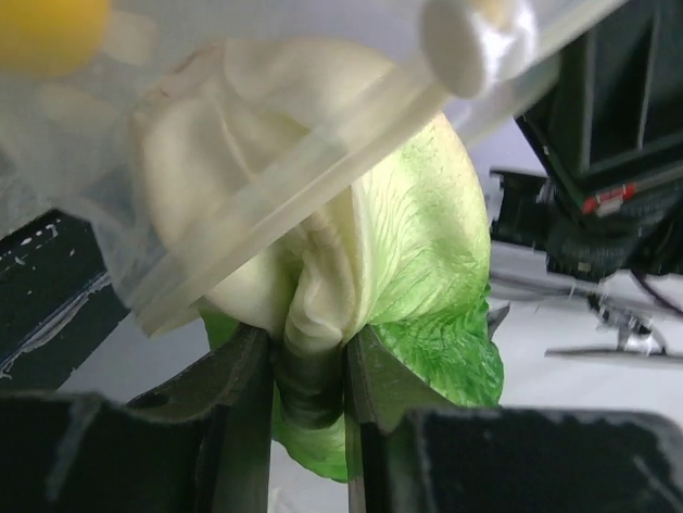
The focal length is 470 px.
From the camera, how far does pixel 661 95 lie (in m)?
0.17

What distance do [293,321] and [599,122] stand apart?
13.6 cm

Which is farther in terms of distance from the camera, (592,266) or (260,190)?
(592,266)

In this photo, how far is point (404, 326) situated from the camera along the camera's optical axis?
5.11 inches

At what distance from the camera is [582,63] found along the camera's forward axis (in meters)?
0.15

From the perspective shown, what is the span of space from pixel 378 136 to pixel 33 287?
0.30 m

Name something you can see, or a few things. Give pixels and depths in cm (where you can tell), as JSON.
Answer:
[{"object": "lemon", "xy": [16, 22]}, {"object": "zipper", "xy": [310, 203], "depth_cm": 9.5}]

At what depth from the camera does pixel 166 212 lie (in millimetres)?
99

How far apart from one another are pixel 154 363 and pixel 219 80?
0.42m

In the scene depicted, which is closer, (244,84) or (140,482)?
(140,482)

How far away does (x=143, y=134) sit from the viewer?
3.83 inches

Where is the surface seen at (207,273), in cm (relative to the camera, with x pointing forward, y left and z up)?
(10.2, 2.9, -0.4)

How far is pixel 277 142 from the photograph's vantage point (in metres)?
0.09

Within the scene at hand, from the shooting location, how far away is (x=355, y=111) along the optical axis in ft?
0.30

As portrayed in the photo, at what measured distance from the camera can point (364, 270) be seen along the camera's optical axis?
10.1cm

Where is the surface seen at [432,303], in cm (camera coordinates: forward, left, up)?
(13.1, -2.5, -1.3)

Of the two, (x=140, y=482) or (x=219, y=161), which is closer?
(x=140, y=482)
